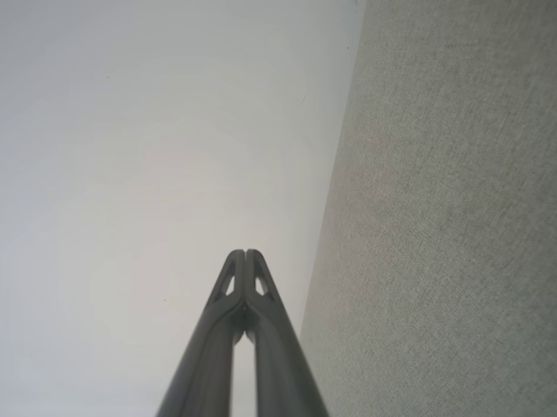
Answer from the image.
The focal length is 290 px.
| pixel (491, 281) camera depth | 162 mm. |
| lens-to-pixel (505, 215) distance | 154 mm. |
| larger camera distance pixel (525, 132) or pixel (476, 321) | Pixel (476, 321). |
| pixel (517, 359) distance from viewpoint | 148 mm. |
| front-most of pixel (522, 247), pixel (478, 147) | Pixel (522, 247). |
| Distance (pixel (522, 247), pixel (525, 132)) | 54 mm. |
